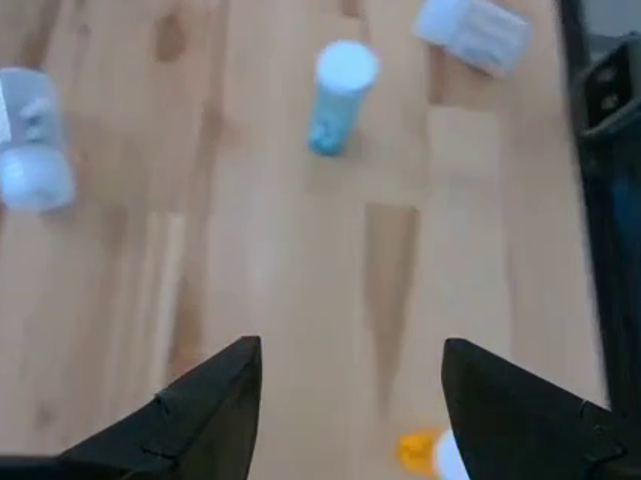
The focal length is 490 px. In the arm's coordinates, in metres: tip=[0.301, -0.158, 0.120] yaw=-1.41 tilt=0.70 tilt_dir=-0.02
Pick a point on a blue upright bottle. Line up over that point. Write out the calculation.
Blue upright bottle: at (340, 94)
Where the gripper would land: (295, 408)
Gap right in the picture: about 0.012 m
Gap up in the picture: about 0.137 m
Picture right, in the arm's axes = (cos(yaw), sin(yaw)) = (cos(-1.41), sin(-1.41)) = (0.160, -0.987)
Picture up, in the arm's axes = (-sin(yaw), cos(yaw)) = (0.987, 0.160)
Move = gap right * picture right + gap up * picture up = 0.012 * (0.160, -0.987) + 0.137 * (0.987, 0.160) = (0.137, 0.010) m
New position = tip + move = (0.301, -0.158) + (0.137, 0.010) = (0.438, -0.148) m
Distance to move = sqrt(0.137^2 + 0.010^2) = 0.137 m
Lined up before moving (within 0.02 m)? 0.137 >= 0.02, so no
